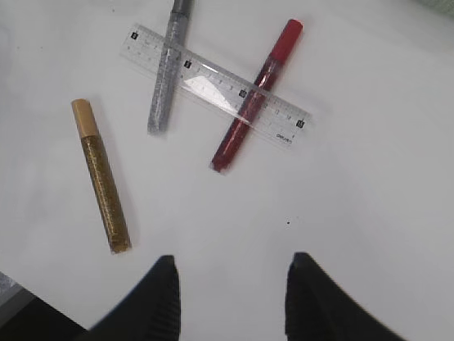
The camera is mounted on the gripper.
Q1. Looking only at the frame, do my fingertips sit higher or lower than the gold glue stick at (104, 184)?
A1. The fingertips are lower in the frame.

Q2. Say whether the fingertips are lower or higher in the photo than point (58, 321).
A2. In the photo, the fingertips appear higher than point (58, 321).

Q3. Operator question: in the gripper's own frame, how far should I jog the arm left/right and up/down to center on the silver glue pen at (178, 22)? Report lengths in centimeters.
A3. You'd move 3.6 cm left and 5.6 cm up.

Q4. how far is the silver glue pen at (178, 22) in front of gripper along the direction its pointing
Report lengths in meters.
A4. About 0.245 m.

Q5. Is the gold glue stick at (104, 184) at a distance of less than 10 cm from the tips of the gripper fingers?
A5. no

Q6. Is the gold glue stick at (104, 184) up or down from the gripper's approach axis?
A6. You'd move down.

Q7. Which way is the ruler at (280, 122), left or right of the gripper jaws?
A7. Right, I think.

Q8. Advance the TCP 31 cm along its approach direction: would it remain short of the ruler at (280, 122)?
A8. no

